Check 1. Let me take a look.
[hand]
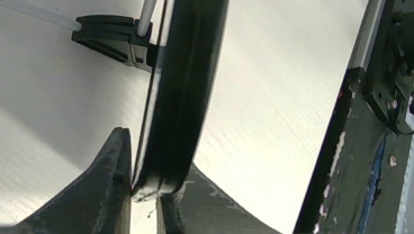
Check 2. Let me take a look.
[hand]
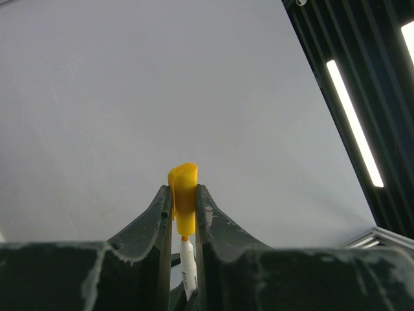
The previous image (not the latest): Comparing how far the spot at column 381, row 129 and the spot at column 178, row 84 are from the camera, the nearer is the spot at column 178, row 84.
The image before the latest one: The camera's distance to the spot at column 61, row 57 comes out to 9.6 in.
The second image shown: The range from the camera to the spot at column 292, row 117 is 32.6 in.
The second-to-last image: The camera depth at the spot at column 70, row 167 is 9.7 in.
